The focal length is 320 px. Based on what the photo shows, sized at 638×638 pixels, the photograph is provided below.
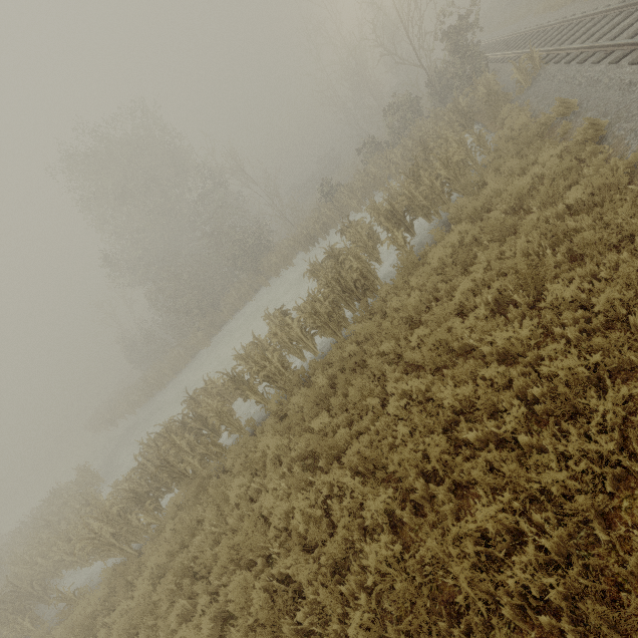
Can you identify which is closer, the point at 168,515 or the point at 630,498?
the point at 630,498

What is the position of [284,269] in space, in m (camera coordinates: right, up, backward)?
(-2.89, 4.13, -26.62)

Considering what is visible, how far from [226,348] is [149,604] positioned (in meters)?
15.7

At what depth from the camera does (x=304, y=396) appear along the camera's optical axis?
9202 mm

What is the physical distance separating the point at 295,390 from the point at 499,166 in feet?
30.6

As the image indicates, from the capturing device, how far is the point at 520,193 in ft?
26.9

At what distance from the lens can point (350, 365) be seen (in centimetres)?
803

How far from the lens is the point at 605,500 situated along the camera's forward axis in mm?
3190

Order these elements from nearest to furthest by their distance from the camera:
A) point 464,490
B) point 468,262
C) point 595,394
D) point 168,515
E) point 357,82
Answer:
point 595,394 < point 464,490 < point 468,262 < point 168,515 < point 357,82

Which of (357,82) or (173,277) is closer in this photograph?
(173,277)

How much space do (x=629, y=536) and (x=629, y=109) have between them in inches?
341

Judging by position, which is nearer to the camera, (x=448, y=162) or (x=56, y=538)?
(x=448, y=162)

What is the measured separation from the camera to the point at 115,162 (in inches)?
988

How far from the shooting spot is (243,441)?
943cm

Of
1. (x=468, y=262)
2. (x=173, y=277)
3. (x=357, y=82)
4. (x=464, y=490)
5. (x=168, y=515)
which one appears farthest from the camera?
(x=357, y=82)

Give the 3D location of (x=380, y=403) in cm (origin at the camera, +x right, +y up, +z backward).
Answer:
(136, -187, -710)

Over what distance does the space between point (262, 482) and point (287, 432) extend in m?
1.31

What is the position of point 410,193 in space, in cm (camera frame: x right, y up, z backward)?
(327, 451, -1147)

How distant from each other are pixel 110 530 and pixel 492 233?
1419cm

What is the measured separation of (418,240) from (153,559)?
12.6 m

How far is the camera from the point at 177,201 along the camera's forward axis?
27971mm

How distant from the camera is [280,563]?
223 inches

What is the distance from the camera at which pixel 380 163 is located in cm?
2080
